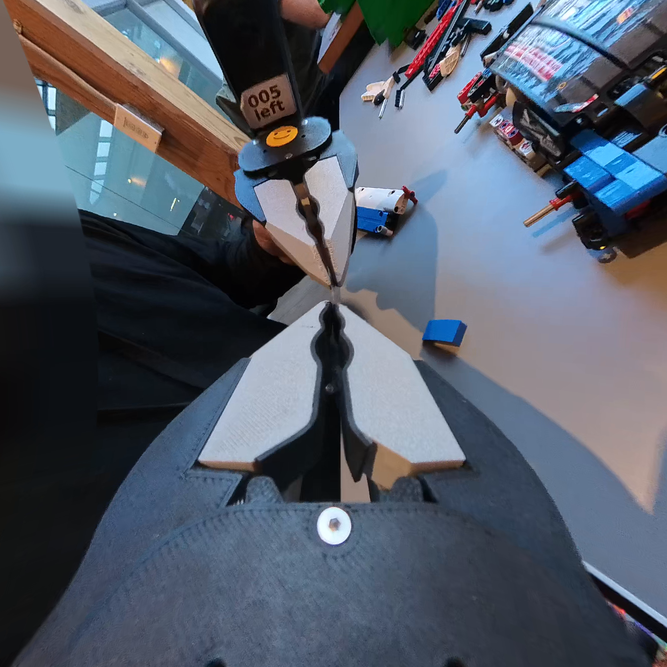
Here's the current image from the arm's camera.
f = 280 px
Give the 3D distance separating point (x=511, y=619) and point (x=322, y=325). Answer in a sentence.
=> Measured in 3D, the distance from point (x=511, y=619) to point (x=322, y=325) is 9.2 cm.
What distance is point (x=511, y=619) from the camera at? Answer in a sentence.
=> The image puts point (x=511, y=619) at a depth of 4.0 cm.
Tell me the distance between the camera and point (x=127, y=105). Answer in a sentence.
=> Relative to the camera, point (x=127, y=105) sits at a depth of 82.4 cm.
